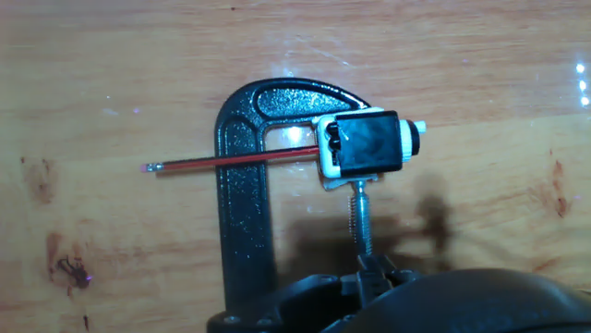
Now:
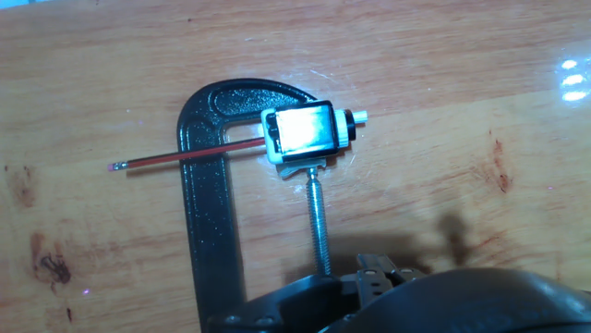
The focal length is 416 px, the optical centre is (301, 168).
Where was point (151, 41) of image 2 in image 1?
[190, 29]
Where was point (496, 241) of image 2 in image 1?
[549, 268]
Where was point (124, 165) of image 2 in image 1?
[159, 166]
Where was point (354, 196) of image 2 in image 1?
[401, 212]
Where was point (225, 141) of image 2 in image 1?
[267, 144]
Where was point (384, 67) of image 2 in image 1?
[443, 74]
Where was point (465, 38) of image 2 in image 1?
[532, 48]
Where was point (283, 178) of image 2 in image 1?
[328, 189]
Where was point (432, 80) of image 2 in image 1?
[494, 91]
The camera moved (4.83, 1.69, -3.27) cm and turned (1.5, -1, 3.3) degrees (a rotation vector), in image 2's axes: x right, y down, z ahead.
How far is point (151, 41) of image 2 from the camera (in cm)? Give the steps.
In image 1: (190, 29)
Lens distortion: small
Corrected for the turn = (190, 29) rotated by (-1.5, 1, -3.3) degrees = (191, 48)
Disparity in x = 191 - 151 = 40 px
Pixels from centre = 191 - 301 = -110 px
Depth = (focal length · move right - pixels from centre · move ahead) / disparity = (416 · 4.83 - (-110) · (-3.27)) / 40 = (2009.28 - 359.7) / 40 = 1649.58 / 40 = 41.2 cm
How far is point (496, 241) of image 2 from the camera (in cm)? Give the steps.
In image 1: (549, 268)
Lens distortion: small
Corrected for the turn = (549, 268) rotated by (-1.5, 1, -3.3) degrees = (566, 266)
Disparity in x = 566 - 496 = 70 px
Pixels from centre = 566 - 301 = 265 px
Depth = (focal length · move right - pixels from centre · move ahead) / disparity = (416 · 4.83 - 265 · (-3.27)) / 70 = (2009.28 - (-866.55)) / 70 = 2875.83 / 70 = 41.1 cm
